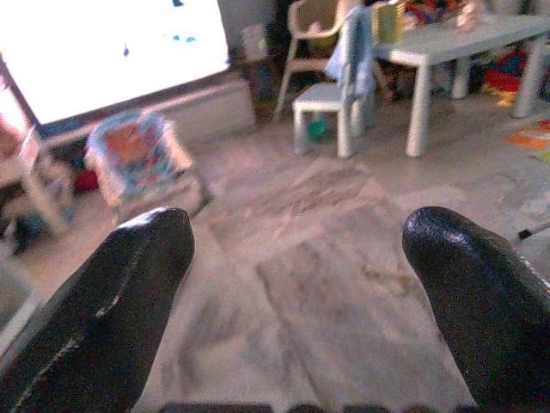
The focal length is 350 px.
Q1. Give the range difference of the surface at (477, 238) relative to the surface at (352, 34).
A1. -1433 millimetres.

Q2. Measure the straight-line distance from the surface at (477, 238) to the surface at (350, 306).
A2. 1029 millimetres.

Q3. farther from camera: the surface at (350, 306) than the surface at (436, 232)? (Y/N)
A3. Y.

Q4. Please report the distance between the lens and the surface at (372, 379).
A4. 870 millimetres.

